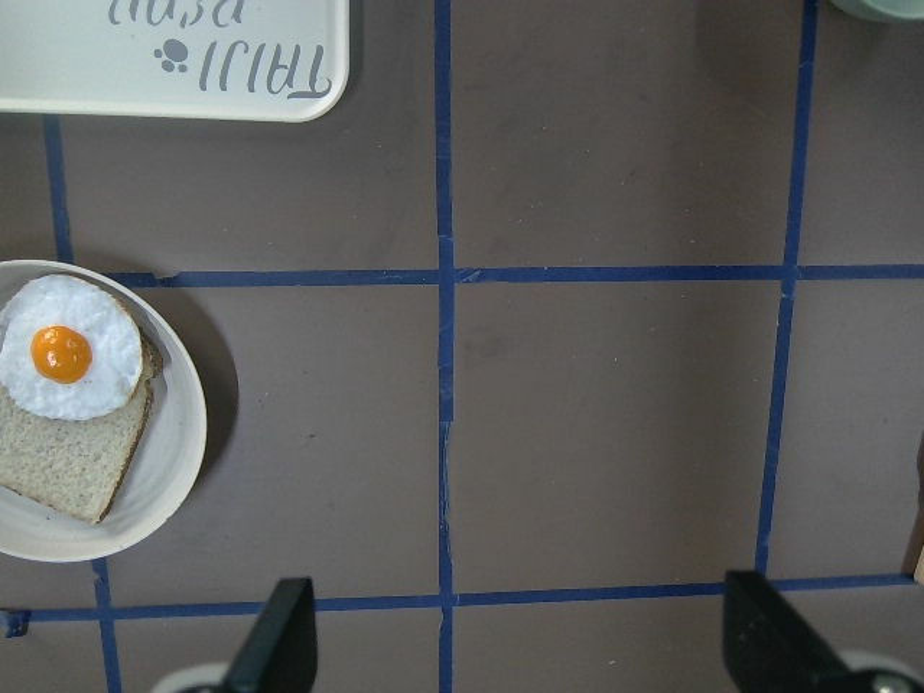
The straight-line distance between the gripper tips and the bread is 0.39 m.
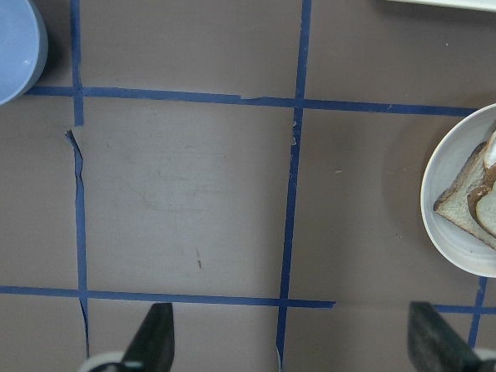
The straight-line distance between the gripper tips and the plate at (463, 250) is 0.37 m.
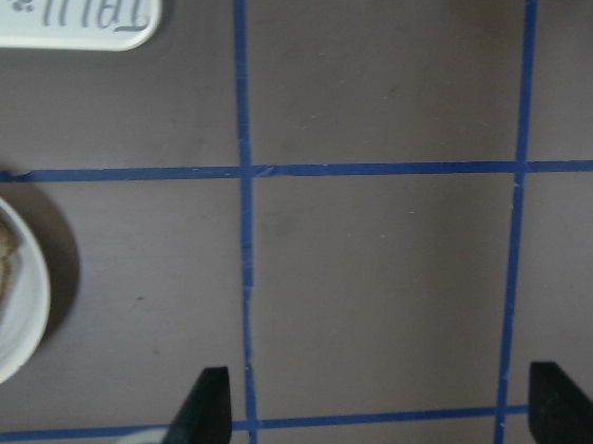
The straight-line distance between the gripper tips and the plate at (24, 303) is 0.38 m.
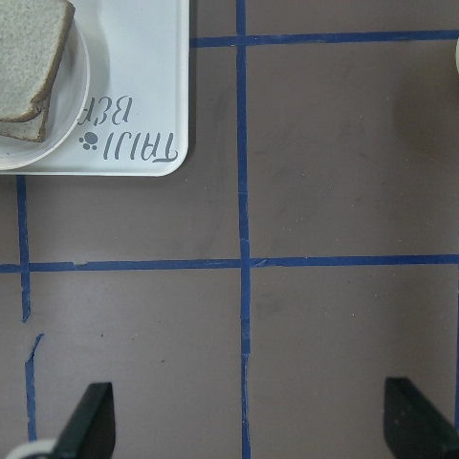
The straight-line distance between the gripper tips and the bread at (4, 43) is 0.42 m.
